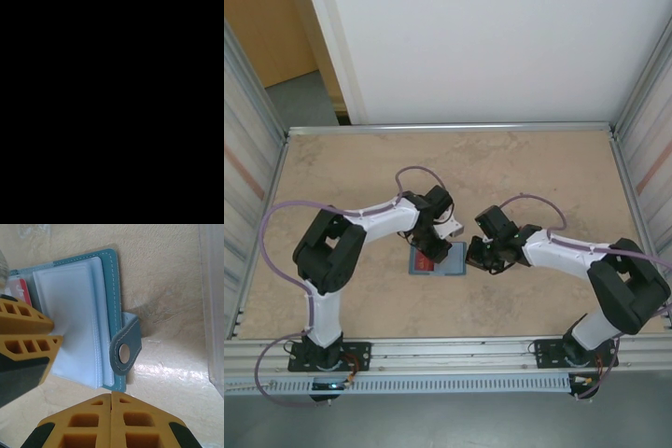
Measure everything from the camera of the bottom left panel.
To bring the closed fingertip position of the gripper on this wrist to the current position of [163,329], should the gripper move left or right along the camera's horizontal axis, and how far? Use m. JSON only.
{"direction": "right", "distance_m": 0.033}

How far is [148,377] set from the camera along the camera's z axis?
135 millimetres

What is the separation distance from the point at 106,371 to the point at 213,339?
0.256ft

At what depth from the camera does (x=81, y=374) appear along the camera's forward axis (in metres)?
0.159

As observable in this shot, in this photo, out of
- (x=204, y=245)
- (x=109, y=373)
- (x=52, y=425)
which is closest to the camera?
(x=52, y=425)

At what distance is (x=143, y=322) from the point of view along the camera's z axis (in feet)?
0.407

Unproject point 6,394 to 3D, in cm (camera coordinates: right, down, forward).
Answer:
(-7.0, 3.9, 12.1)

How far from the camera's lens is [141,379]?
0.454 ft

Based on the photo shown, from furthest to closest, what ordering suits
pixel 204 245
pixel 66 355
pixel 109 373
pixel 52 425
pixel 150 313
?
pixel 66 355 → pixel 109 373 → pixel 150 313 → pixel 204 245 → pixel 52 425

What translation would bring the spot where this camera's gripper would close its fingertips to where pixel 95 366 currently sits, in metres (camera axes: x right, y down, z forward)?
(-0.013, -0.010, 0.050)

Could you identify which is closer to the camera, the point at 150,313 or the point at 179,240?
the point at 179,240

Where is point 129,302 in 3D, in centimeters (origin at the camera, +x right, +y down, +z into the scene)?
(1.2, -2.3, 12.5)

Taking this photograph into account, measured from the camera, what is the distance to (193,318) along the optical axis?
107mm

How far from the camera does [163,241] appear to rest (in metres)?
0.104

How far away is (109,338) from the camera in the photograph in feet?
0.446

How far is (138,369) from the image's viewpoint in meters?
0.138

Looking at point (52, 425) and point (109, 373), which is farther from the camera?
point (109, 373)

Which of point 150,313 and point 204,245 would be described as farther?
point 150,313

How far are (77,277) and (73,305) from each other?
0.022 m

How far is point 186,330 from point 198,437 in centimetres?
7.8

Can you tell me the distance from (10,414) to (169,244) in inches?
12.59

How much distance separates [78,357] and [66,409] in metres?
0.083

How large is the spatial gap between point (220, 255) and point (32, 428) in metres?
0.295

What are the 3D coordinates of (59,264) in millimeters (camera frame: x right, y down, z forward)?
(-42, -57, 145)

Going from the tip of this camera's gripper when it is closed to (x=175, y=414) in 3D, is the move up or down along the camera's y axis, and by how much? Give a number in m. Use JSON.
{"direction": "down", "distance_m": 0.023}

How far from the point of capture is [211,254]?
9.4cm

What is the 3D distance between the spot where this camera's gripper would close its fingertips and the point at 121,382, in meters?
0.049
